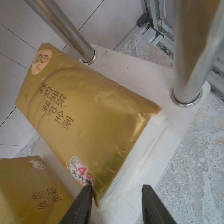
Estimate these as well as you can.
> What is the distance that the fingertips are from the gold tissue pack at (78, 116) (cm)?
6 centimetres from the fingertips.
